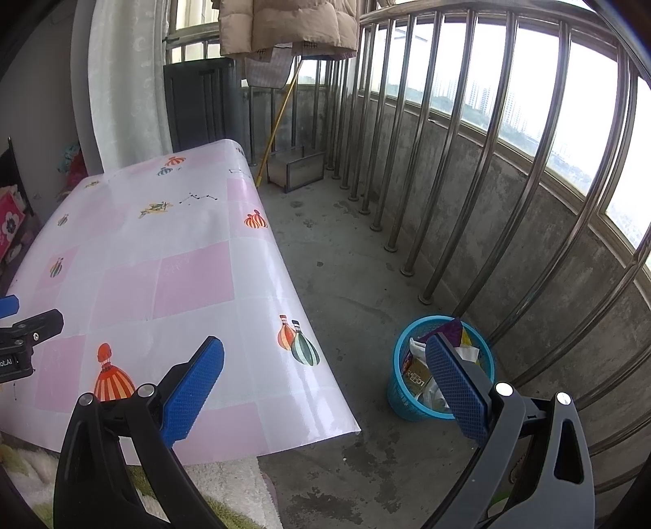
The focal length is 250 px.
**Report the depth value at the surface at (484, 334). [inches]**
28.7 inches

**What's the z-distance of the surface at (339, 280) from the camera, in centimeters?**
92.8 centimeters

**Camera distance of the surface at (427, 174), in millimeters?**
872 millimeters

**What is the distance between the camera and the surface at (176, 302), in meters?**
0.225 meters

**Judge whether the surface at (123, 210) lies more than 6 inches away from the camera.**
yes

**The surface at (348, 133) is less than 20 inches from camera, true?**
no

